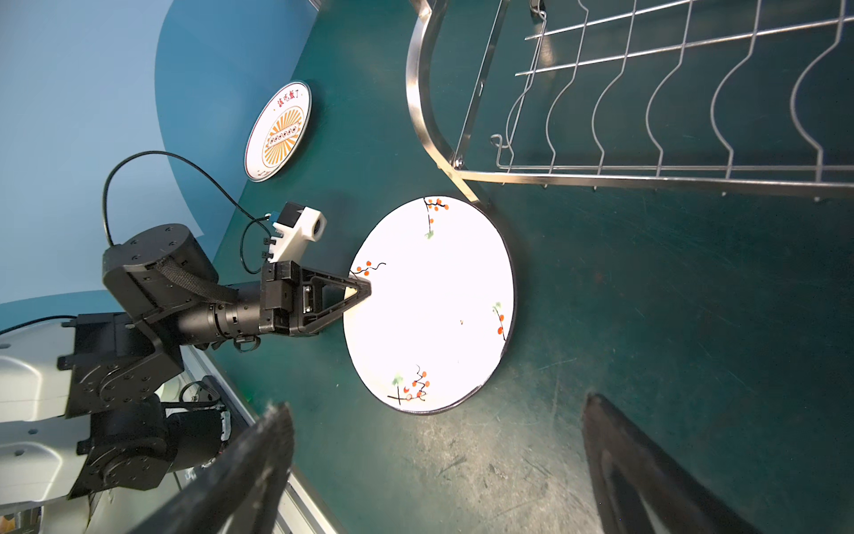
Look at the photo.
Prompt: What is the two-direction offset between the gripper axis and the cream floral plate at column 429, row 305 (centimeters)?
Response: Right by 0.4cm / down by 9.6cm.

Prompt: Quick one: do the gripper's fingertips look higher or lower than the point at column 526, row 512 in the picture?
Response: Higher.

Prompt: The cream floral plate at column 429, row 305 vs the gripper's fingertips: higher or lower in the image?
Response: Higher.

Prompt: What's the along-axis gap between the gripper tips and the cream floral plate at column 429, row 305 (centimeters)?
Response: Approximately 18.0cm.

